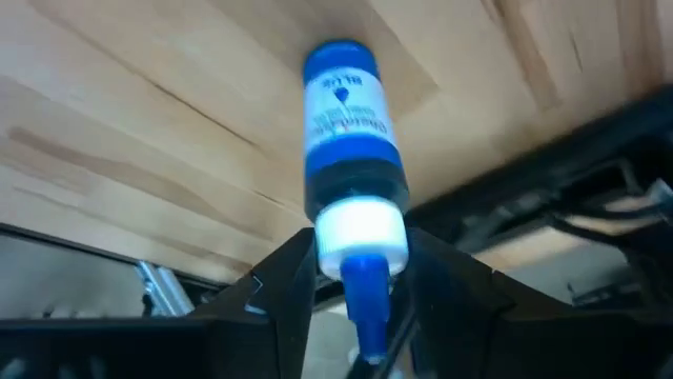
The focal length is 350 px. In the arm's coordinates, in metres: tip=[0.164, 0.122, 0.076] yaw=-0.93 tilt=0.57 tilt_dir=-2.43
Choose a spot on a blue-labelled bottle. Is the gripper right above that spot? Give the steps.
Blue-labelled bottle: pixel (355, 198)
Going straight down, the gripper lands at: (349, 75)
Offset right in the picture ≈ -0.005 m
Offset up in the picture ≈ 0.020 m (as if seen from straight overhead; perspective puts the point's pixel below the landing spot)
Picture right, in the arm's axes = (cos(yaw), sin(yaw)) = (cos(-0.93), sin(-0.93)) = (0.598, -0.802)
Picture up, in the arm's axes = (-sin(yaw), cos(yaw)) = (0.802, 0.598)
Move = offset right × picture right + offset up × picture up = -0.005 × (0.598, -0.802) + 0.020 × (0.802, 0.598) = (0.013, 0.016) m
New position = tip + move = (0.164, 0.122) + (0.013, 0.016) = (0.177, 0.138) m
Length of the move = √(0.013² + 0.016²) = 0.021 m
Lined up (within 0.02 m)? 0.021 ≥ 0.02, so no
